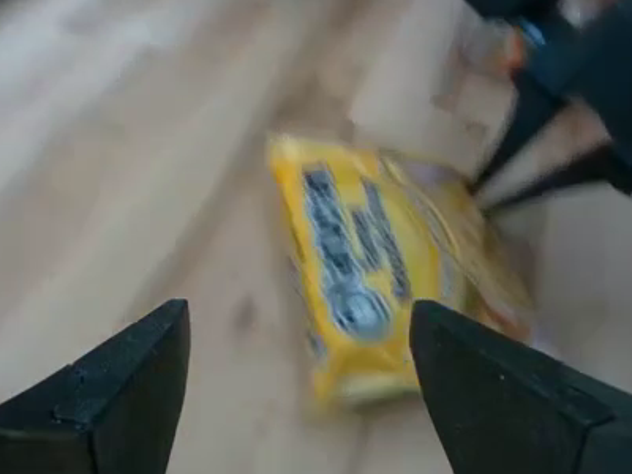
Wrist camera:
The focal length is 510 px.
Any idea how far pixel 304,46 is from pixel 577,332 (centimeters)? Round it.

25 cm.

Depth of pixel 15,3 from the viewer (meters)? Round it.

0.35 m.

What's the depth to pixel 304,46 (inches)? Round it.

15 in.

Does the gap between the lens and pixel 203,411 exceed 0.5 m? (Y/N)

N.

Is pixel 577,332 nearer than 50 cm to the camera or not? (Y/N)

Y.

